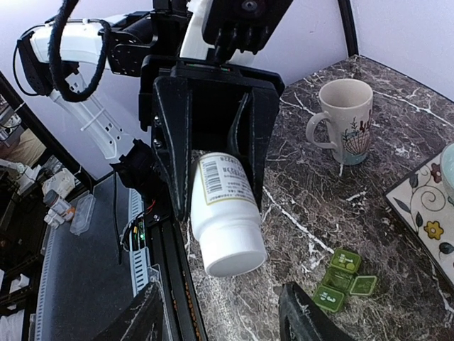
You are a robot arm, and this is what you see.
Q: If this image were shown on a transparent display and viewed from its back, is the floral mug to the left or right of the patterned tile at <426, 213>?
a) right b) left
A: a
Q: Consider two statements: the patterned tile at <426, 213> is to the right of the floral mug, and the patterned tile at <426, 213> is to the left of the floral mug. Which statement fails, the second claim or the first claim?
a) the first claim b) the second claim
A: b
